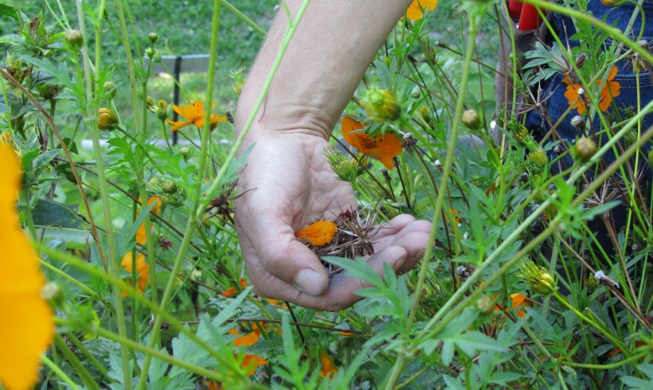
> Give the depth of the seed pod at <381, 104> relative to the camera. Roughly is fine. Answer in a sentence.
Seen from the camera, the seed pod at <381, 104> lies at a depth of 458 millimetres.
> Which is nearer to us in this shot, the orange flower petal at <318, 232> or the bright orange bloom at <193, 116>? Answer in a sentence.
Comparing the orange flower petal at <318, 232> with the bright orange bloom at <193, 116>, the nearer to the camera is the orange flower petal.
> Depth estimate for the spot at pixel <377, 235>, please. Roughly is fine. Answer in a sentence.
From the lens, the spot at pixel <377, 235> is about 618 millimetres away.
